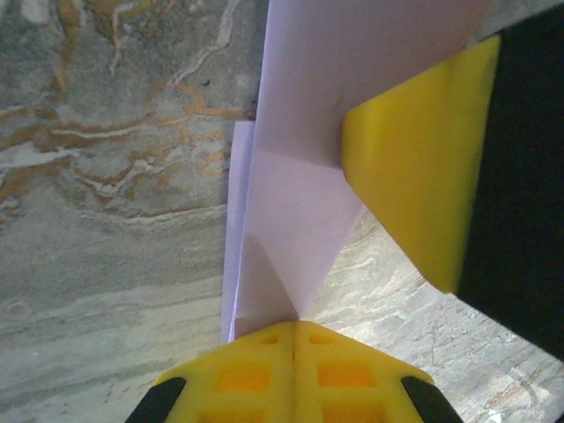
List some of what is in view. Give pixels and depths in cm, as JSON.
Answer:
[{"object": "part-folded lilac paper", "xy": [295, 221], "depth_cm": 8.2}]

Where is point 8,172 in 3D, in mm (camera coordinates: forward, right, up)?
(53, -43, 6)

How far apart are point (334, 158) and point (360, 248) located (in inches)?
1.13

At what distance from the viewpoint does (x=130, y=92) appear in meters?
0.057

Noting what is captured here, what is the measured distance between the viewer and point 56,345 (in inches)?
2.58

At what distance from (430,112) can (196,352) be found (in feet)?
0.234

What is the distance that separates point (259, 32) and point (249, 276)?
0.169 feet

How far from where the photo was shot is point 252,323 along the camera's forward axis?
8.6cm

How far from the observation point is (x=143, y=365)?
76 mm

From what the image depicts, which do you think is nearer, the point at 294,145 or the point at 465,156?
the point at 465,156

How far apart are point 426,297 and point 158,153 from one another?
0.328ft

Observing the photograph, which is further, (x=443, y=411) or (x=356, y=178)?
(x=356, y=178)

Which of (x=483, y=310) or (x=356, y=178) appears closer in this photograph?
(x=483, y=310)

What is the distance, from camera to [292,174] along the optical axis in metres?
0.077

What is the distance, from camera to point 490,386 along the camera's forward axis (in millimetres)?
173

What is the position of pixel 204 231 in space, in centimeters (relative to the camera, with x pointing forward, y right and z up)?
(7.2, -1.7, -0.4)

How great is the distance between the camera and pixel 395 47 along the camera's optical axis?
0.078m

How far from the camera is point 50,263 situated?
60 mm
